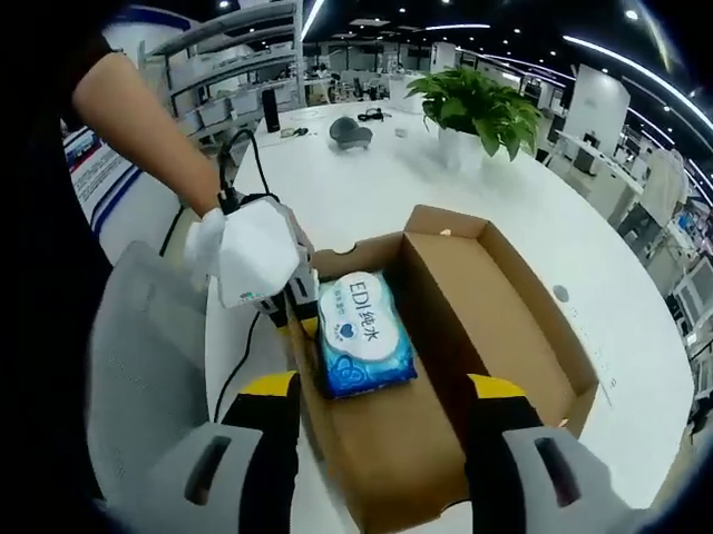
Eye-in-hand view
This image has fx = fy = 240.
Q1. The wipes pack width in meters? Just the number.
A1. 0.089

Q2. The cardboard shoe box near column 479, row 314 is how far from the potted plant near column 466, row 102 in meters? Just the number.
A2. 0.502

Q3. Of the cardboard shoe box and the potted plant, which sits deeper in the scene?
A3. potted plant

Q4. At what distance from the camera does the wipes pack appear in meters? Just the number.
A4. 0.222

